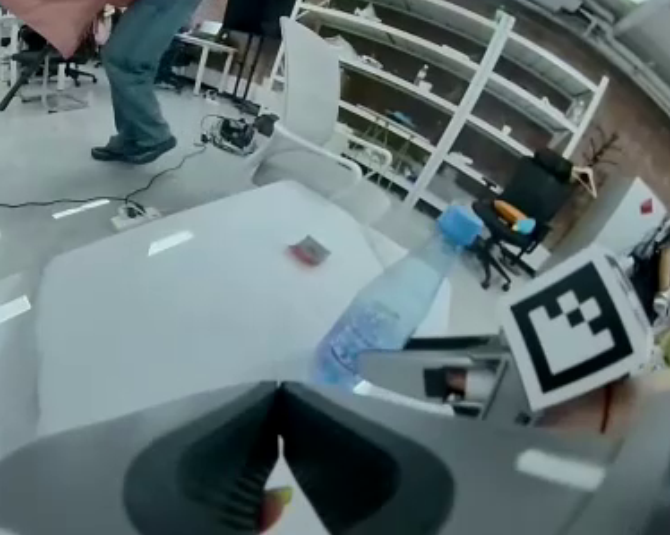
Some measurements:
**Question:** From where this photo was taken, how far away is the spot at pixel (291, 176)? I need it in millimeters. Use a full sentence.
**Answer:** In camera coordinates, the spot at pixel (291, 176) has a depth of 816 millimeters.

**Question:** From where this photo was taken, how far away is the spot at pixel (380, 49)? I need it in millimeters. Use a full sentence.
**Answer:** In camera coordinates, the spot at pixel (380, 49) has a depth of 2549 millimeters.

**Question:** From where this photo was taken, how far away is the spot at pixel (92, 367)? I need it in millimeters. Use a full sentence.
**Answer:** In camera coordinates, the spot at pixel (92, 367) has a depth of 179 millimeters.

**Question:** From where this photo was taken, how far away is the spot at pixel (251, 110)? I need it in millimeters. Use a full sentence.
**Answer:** In camera coordinates, the spot at pixel (251, 110) has a depth of 3040 millimeters.

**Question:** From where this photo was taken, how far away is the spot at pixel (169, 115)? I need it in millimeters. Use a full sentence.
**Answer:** In camera coordinates, the spot at pixel (169, 115) has a depth of 1910 millimeters.

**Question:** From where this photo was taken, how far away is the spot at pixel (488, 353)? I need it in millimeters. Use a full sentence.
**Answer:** In camera coordinates, the spot at pixel (488, 353) has a depth of 156 millimeters.

